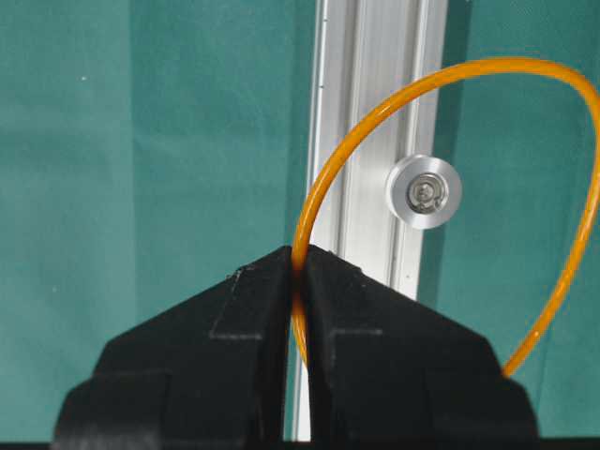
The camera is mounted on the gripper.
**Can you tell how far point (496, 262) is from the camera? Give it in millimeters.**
367mm

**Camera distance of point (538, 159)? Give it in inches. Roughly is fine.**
14in

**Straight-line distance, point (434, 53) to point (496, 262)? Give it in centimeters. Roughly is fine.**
13cm

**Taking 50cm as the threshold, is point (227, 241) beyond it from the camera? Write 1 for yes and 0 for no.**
0

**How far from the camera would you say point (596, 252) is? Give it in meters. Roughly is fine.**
0.37m

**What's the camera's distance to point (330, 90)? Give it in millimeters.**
305mm

